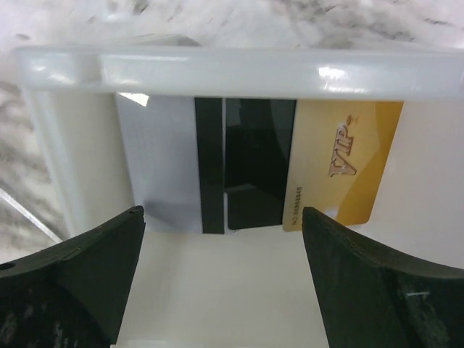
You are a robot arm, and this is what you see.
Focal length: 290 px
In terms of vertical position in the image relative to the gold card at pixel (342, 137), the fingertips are further down.
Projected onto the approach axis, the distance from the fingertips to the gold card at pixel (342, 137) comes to 2.7 centimeters.
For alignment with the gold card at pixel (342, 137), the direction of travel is right.
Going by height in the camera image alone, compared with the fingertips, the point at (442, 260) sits lower.
